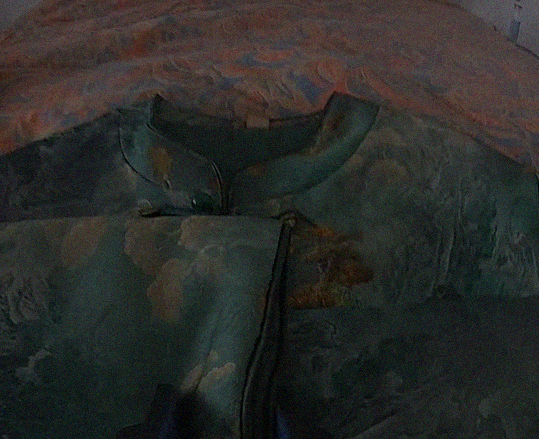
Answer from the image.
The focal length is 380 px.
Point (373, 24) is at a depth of 0.65 metres.
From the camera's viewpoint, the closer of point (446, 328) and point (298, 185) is point (446, 328).
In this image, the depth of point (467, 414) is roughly 0.10 metres.
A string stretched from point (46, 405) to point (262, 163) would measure 0.17 metres.
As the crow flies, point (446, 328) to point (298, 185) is 0.11 metres.
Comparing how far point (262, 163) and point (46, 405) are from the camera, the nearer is point (46, 405).
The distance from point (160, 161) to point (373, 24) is 0.63 metres.
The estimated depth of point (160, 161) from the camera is 0.21 metres.
